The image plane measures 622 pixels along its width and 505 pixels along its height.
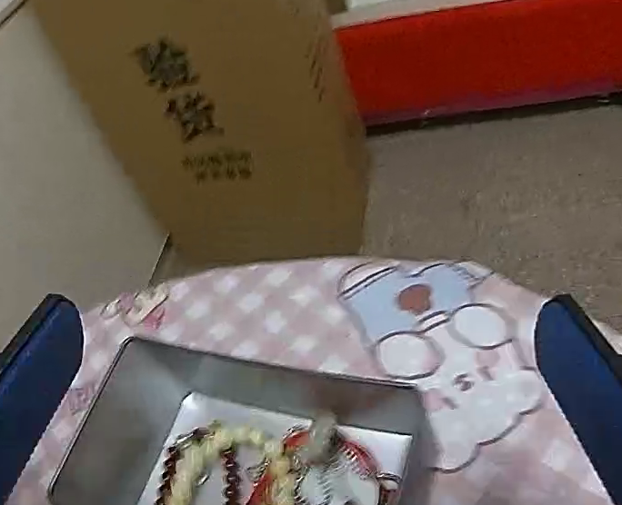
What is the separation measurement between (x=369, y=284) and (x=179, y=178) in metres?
0.89

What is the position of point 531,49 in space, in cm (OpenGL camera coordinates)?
(50.5, 44.3, -114.5)

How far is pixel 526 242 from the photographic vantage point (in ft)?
3.72

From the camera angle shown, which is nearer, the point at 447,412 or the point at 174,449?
the point at 447,412

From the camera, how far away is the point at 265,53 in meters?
0.88

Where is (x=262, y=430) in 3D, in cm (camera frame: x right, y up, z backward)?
(-2.4, -9.2, -27.8)

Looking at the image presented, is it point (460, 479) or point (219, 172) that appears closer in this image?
point (460, 479)

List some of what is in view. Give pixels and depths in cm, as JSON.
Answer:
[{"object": "metal tin", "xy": [100, 451], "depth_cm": 24.2}]

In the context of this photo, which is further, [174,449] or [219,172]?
[219,172]

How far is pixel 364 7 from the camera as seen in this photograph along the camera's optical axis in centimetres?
118.0

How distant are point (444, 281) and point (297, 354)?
89 millimetres

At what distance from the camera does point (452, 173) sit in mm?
1312

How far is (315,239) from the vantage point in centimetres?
123.0

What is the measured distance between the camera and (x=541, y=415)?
0.785 ft

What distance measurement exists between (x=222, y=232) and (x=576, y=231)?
774 mm

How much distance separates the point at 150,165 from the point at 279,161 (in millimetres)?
277

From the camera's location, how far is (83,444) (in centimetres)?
23.2

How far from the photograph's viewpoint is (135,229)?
3.957ft
